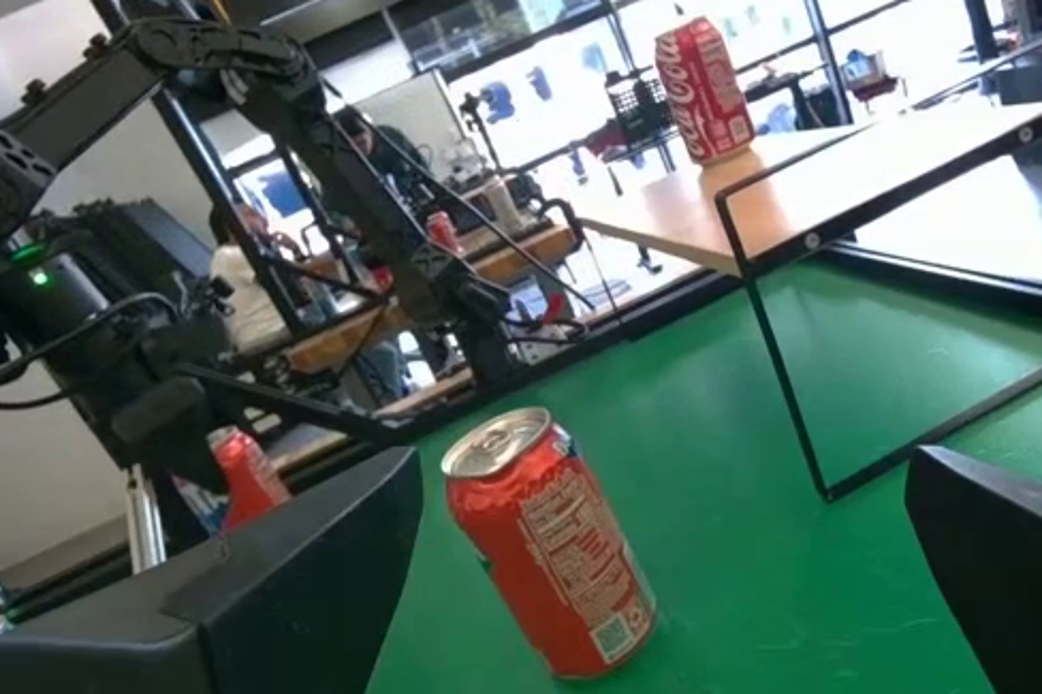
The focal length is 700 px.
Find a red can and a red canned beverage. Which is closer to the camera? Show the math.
Red can: pixel (707, 101), depth ≈ 59.5 cm
Red canned beverage: pixel (526, 500), depth ≈ 30.1 cm
Comparison: 30.1 < 59.5
Answer: red canned beverage
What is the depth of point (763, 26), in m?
3.203
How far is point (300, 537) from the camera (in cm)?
7.5
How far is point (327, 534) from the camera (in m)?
0.078
